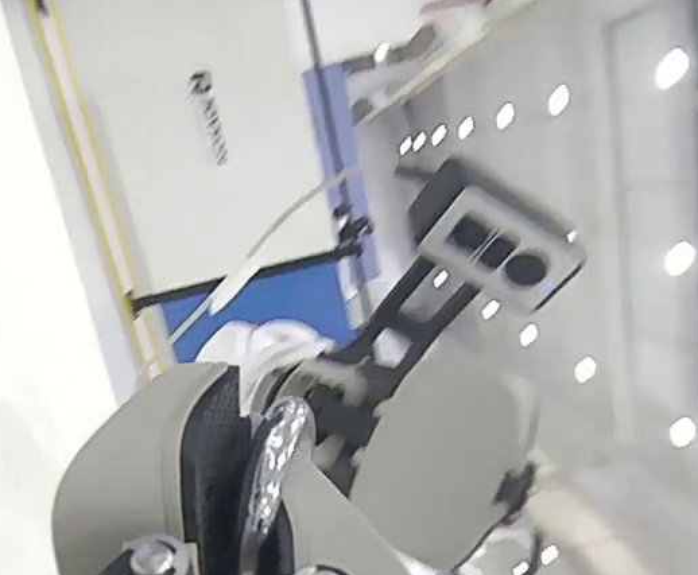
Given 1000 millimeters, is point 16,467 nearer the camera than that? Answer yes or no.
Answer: yes
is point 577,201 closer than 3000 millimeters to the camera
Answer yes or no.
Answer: no
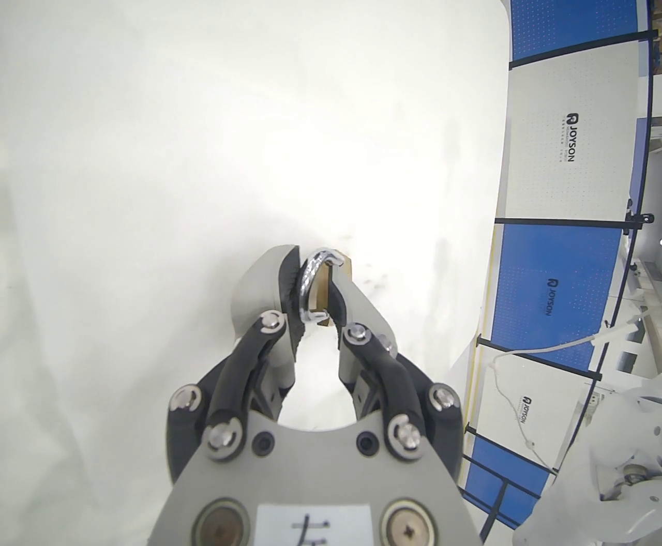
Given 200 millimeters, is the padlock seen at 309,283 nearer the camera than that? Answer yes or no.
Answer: yes
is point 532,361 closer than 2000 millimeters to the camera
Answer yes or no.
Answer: no
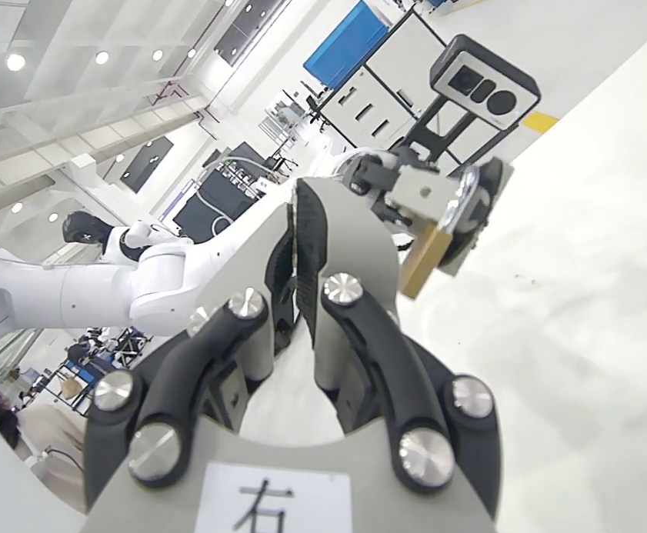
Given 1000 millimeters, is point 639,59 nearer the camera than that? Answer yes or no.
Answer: yes
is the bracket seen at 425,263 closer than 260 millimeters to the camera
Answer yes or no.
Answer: yes
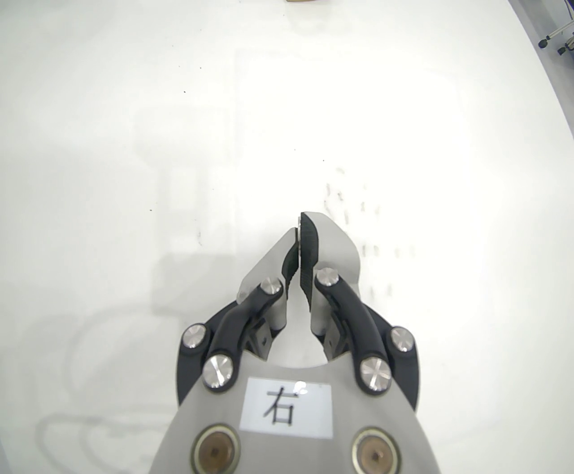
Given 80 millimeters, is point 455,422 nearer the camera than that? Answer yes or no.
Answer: no
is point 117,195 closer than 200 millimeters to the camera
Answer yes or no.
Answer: yes
